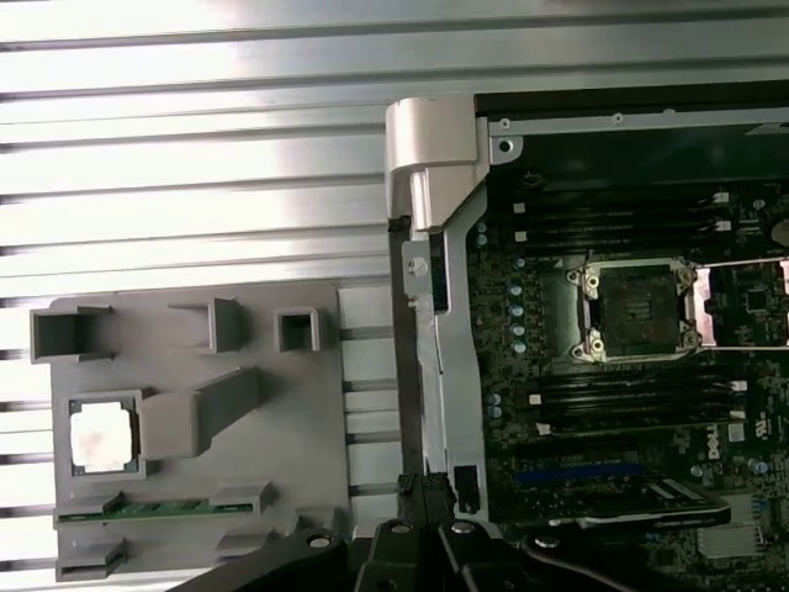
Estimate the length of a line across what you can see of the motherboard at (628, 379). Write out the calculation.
Physical size ≈ 26.2 cm
Opposite edges: (628, 188), (628, 548)
Apparent size = 548 - 188 = 360 px
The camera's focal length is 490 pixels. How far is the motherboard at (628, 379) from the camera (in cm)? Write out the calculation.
Depth = focal length · physical size / apparent size = 490 · 26.2 / 360 = 35.7 cm
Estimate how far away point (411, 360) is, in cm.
35.7
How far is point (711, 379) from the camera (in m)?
0.35
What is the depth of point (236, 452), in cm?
36.5
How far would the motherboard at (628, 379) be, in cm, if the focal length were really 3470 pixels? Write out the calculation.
Depth = focal length · physical size / apparent size = 3470 · 26.2 / 360 = 252.5 cm
